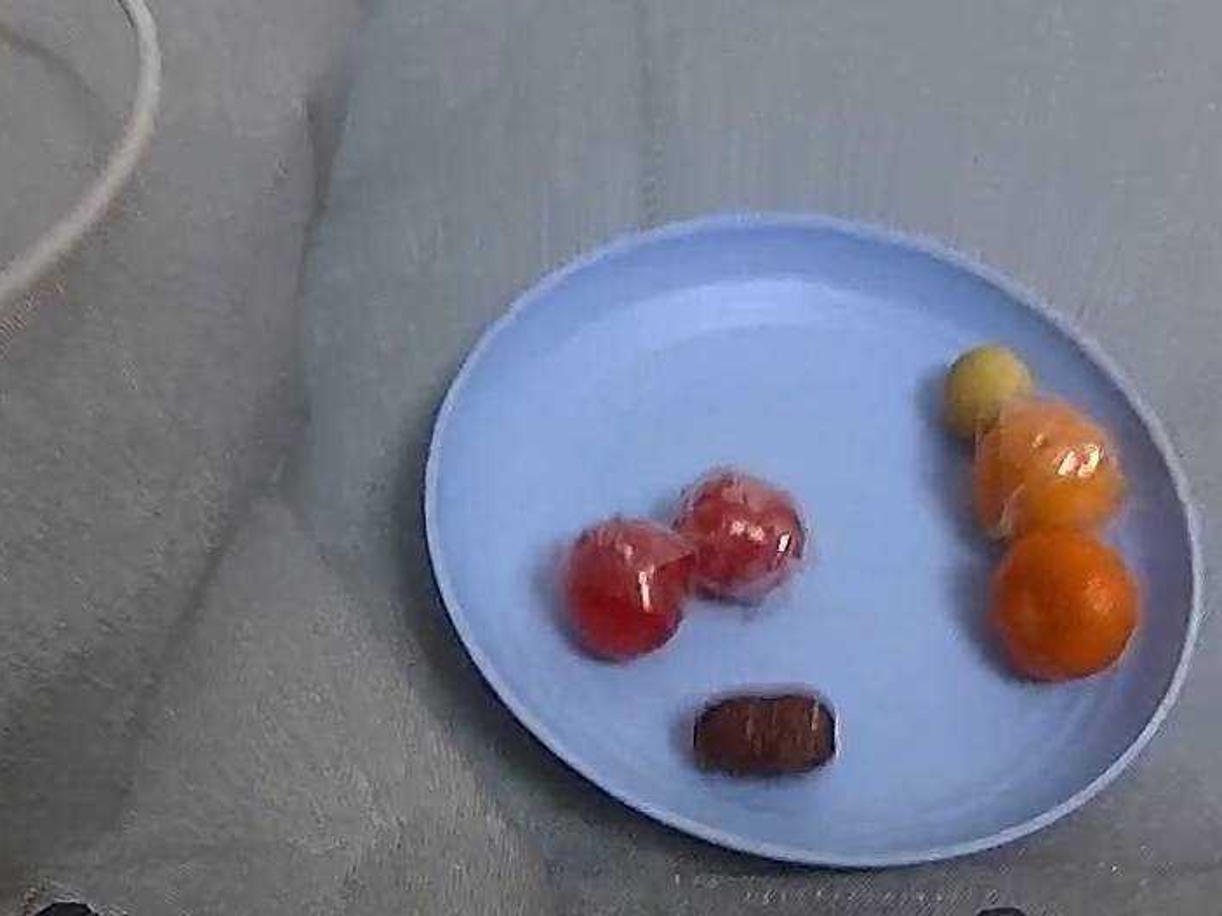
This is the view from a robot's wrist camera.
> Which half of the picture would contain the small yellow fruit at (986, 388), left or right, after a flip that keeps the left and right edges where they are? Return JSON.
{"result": "right"}
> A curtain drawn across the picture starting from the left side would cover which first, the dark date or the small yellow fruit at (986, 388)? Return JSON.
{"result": "the dark date"}
